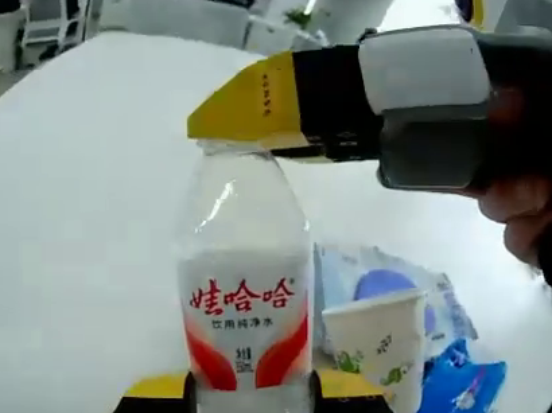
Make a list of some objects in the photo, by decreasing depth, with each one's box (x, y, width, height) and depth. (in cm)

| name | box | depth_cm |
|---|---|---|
| green potted plant | [284, 8, 28, 23] | 250.6 |
| light blue plastic package | [315, 245, 163, 113] | 25.2 |

